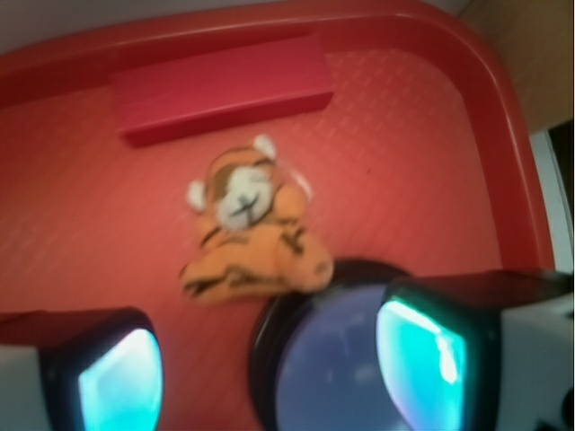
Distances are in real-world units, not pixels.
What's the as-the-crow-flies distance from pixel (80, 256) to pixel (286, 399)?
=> ~0.098 m
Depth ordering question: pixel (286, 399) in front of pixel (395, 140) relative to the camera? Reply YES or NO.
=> YES
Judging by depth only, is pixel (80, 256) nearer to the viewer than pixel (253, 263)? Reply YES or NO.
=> NO
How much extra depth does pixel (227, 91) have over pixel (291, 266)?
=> Looks like 0.032 m.
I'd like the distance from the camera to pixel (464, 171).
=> Roughly 0.138 m from the viewpoint.
